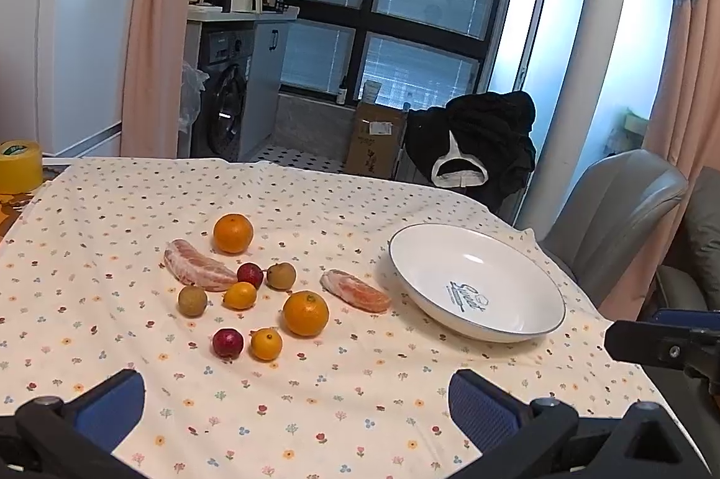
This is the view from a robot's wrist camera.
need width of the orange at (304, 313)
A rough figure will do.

approx. 4 centimetres

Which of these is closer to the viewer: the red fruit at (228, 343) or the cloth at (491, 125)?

the red fruit

